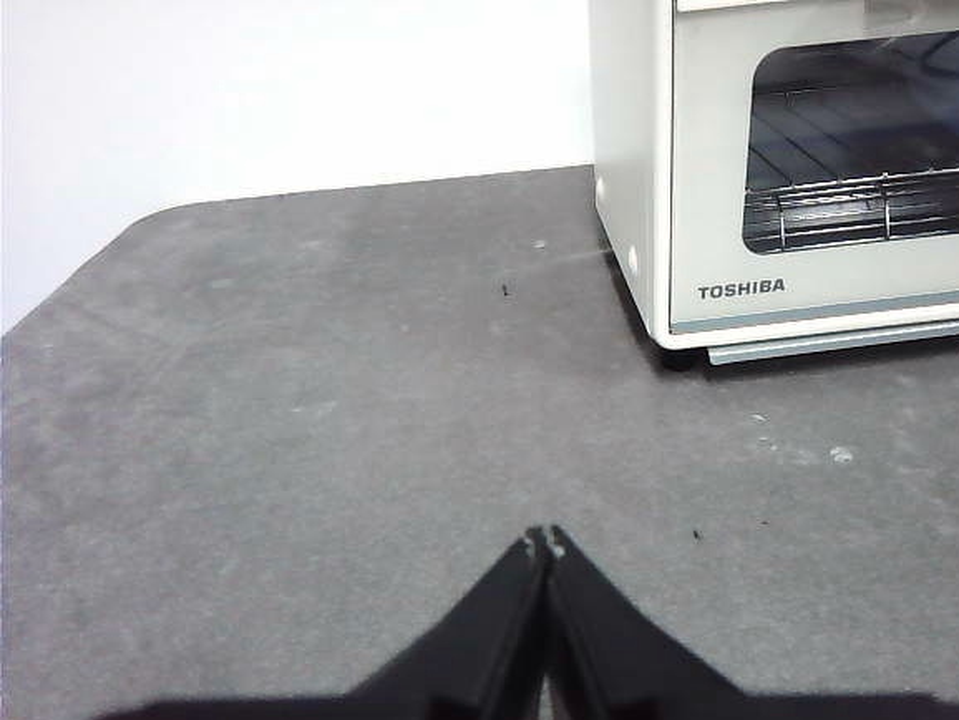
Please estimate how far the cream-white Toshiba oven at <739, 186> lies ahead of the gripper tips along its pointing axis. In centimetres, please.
~23.9 centimetres

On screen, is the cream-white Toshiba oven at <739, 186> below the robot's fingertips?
No

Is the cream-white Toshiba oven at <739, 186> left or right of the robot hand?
Right

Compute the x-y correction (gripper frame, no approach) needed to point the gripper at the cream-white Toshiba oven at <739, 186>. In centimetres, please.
8.5 centimetres to the right, 4.2 centimetres up

